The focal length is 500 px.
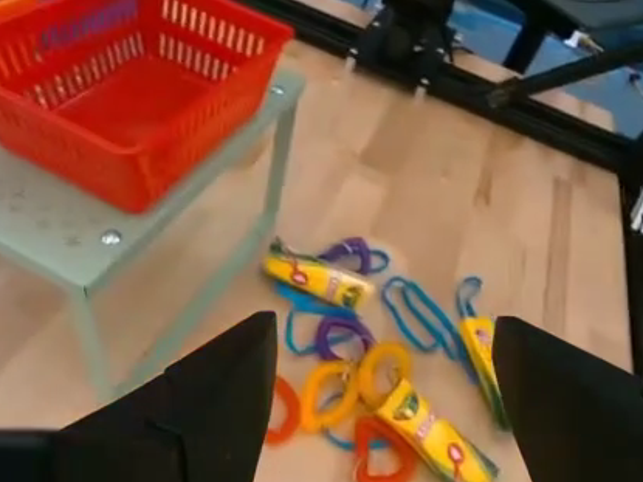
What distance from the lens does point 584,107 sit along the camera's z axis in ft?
2.64

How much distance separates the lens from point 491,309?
1.564 ft

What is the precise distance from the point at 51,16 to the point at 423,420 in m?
0.34

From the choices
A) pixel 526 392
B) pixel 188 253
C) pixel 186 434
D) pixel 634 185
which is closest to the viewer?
pixel 186 434

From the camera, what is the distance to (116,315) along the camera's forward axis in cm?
38.7

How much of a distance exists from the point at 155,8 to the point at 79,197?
0.15 metres

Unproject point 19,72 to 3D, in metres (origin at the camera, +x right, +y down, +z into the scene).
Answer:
(-0.160, -0.089, 0.268)

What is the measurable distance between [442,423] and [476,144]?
0.41m

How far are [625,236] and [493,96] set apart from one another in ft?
0.82

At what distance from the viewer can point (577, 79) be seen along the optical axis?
0.62m

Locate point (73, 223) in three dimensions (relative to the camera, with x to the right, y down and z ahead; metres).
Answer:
(-0.123, -0.008, 0.251)

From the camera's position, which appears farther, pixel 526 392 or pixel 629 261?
pixel 629 261

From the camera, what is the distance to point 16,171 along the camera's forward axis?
26.4 centimetres

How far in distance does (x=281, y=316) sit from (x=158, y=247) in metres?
0.12

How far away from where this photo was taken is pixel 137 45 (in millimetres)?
340

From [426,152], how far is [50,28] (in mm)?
444

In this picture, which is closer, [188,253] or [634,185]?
[188,253]

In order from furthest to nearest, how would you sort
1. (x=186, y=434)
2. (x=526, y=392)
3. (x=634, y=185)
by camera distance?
(x=634, y=185)
(x=526, y=392)
(x=186, y=434)

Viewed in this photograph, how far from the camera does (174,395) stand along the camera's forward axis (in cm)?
6.9

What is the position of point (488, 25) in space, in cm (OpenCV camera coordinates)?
(78.4, -100.7, 232.5)

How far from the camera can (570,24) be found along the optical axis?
949 millimetres

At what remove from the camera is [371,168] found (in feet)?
1.89

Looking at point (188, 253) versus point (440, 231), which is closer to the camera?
point (188, 253)
